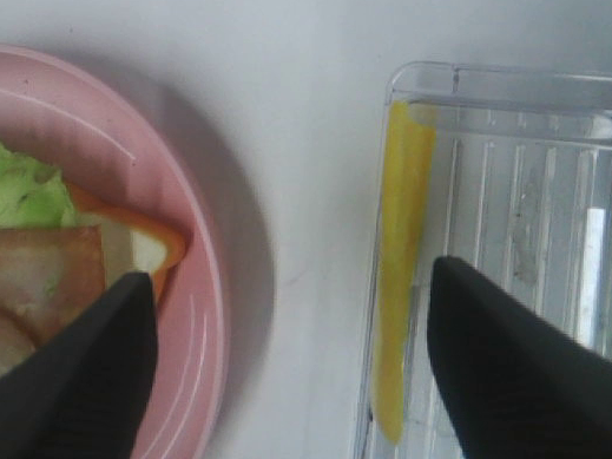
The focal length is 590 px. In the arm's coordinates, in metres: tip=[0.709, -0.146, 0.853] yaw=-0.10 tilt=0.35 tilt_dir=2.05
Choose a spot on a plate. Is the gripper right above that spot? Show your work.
Plate: at (51, 111)
Going straight down, the gripper lands at: (330, 212)
Error right in the picture: about -0.118 m
Error up in the picture: about 0.039 m
Picture right, in the arm's axes = (cos(yaw), sin(yaw)) = (cos(-0.10), sin(-0.10)) = (0.995, -0.100)
Picture up, in the arm's axes = (-sin(yaw), cos(yaw)) = (0.100, 0.995)
Move = error right * picture right + error up * picture up = -0.118 * (0.995, -0.100) + 0.039 * (0.100, 0.995) = (-0.114, 0.051) m
New position = tip + move = (0.709, -0.146) + (-0.114, 0.051) = (0.595, -0.095) m
Distance to move = sqrt((-0.114)^2 + 0.051^2) = 0.125 m
Lined up (within 0.02 m)? 0.125 >= 0.02, so no
